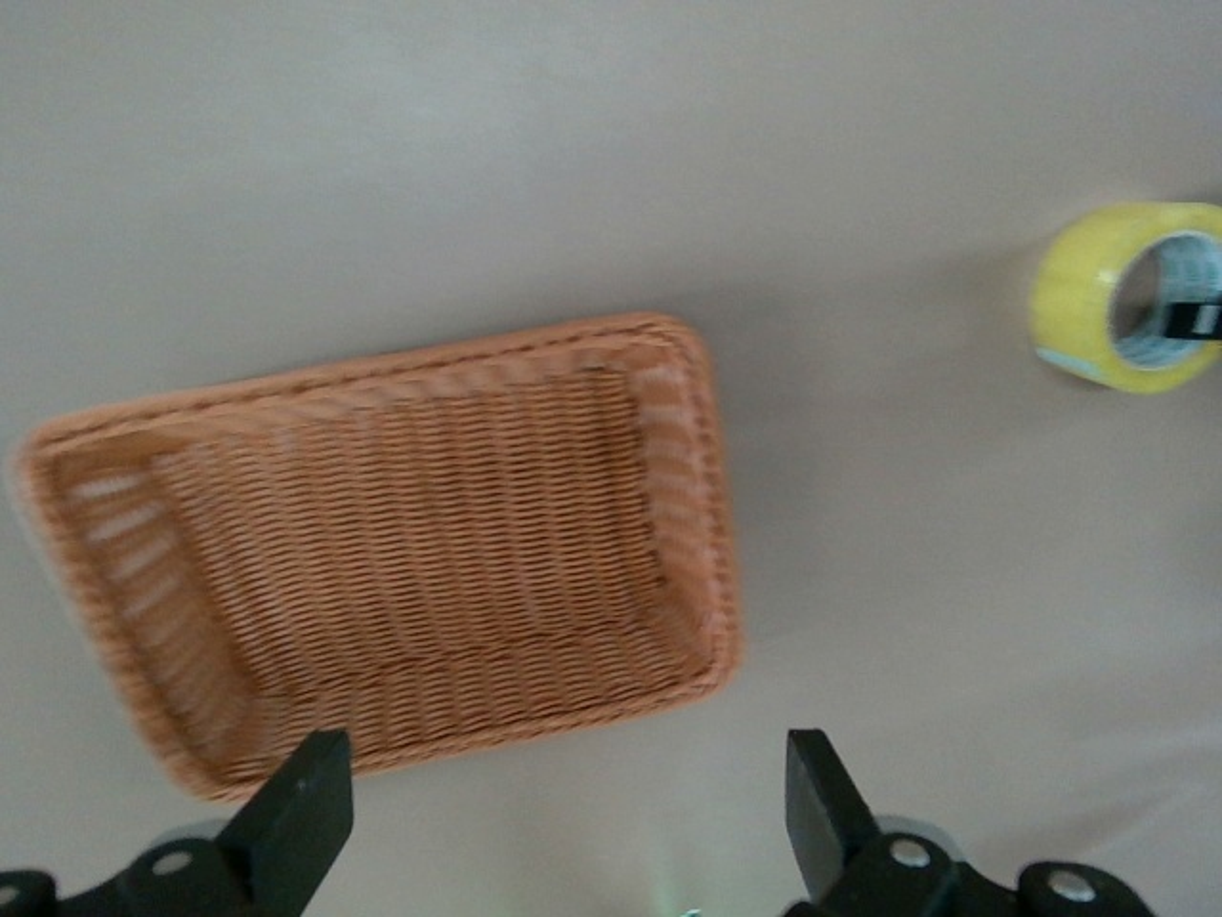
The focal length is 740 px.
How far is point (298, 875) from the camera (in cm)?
12.6
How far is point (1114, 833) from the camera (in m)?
0.647
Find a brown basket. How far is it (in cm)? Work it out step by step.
Location: (707, 478)
Edges: (85, 620), (726, 496)
Size in the image = √((726 - 85)² + (620 - 496)²) = 653 px
True size ≈ 34.4 cm
Depth = focal length × true size / size in the image = 740 × 34.4 / 653 = 39.0 cm
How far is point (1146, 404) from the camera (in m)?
0.500
